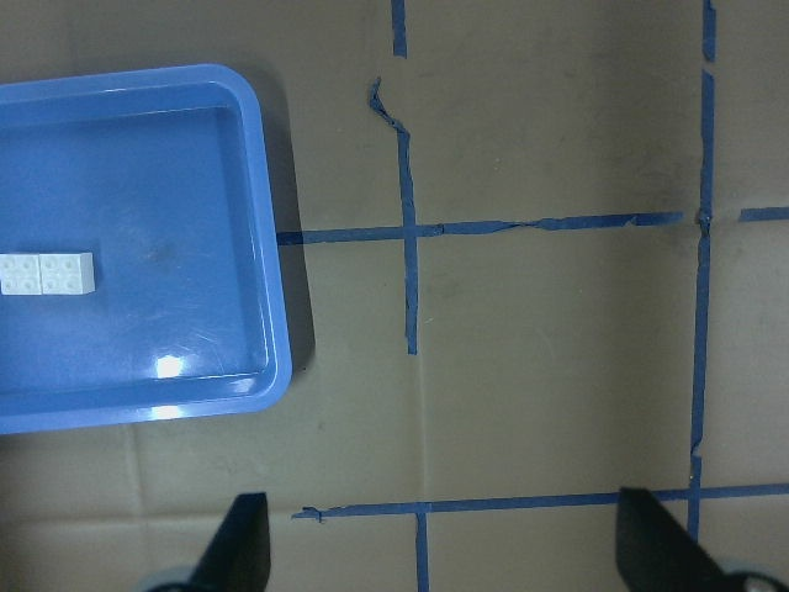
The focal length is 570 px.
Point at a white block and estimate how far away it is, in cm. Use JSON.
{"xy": [20, 276], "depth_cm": 44.6}
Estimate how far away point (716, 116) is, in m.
0.448
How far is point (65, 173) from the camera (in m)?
0.453
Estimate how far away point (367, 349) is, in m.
0.476
